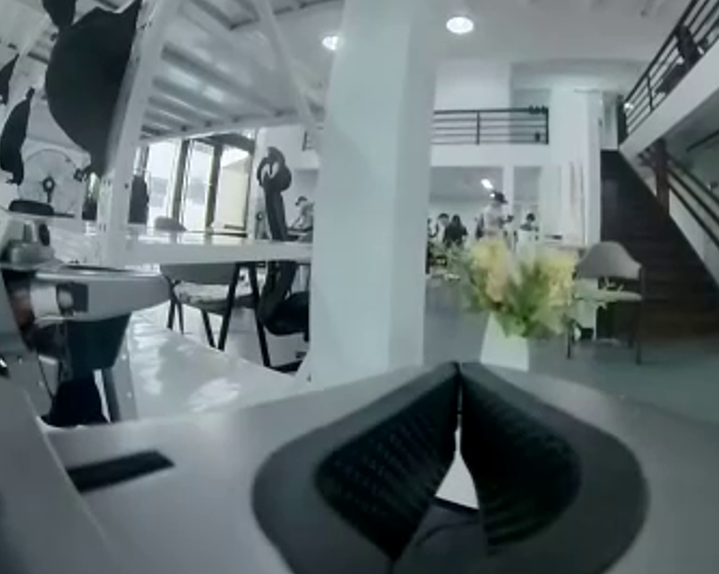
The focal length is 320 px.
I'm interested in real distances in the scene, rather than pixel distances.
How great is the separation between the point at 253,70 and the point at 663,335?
3228 mm

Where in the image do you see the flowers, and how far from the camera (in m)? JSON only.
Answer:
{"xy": [519, 283], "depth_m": 0.371}

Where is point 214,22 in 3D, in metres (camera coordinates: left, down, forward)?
(0.319, -0.476, 0.513)

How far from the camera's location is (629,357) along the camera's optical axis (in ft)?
5.711

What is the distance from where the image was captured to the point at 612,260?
1856mm

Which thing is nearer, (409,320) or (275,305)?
(409,320)

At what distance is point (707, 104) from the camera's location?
68.62 inches

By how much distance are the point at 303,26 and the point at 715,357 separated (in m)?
3.065

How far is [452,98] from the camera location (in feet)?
17.648

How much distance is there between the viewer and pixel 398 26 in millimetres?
639

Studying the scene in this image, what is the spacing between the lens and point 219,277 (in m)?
1.460

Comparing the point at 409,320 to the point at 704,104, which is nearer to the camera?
the point at 409,320

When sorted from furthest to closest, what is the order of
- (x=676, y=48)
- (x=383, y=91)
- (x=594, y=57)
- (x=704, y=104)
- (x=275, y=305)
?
(x=594, y=57), (x=676, y=48), (x=704, y=104), (x=275, y=305), (x=383, y=91)

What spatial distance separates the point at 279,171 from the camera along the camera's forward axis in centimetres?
149.4

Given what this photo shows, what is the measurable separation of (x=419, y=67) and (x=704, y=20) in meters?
4.089

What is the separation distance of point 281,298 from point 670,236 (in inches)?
154.70

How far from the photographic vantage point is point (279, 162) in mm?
1475

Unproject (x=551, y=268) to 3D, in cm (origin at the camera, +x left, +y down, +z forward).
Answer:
(-22.3, -1.4, 34.2)
